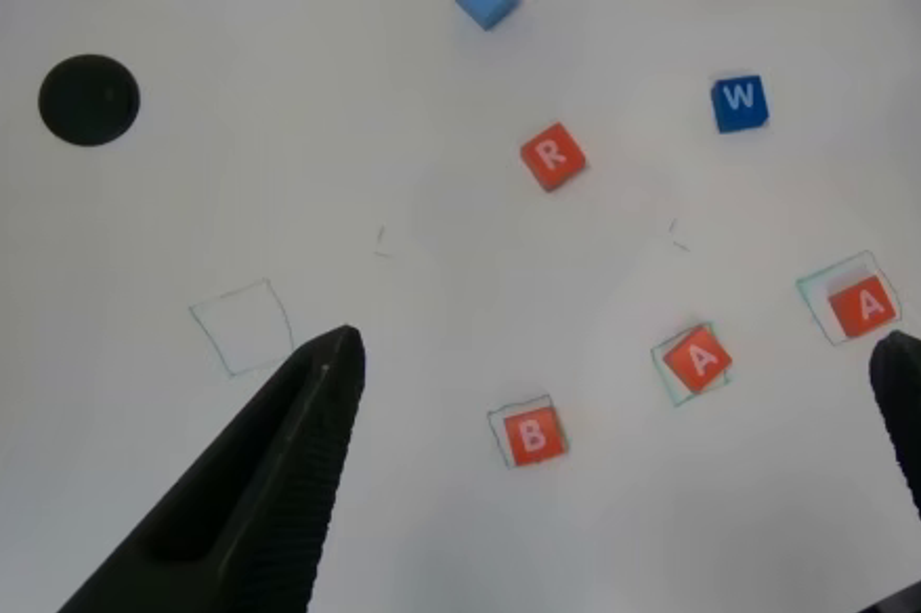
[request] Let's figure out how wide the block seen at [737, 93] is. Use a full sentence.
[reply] The physical width of the block seen at [737, 93] comes out to 0.034 meters.
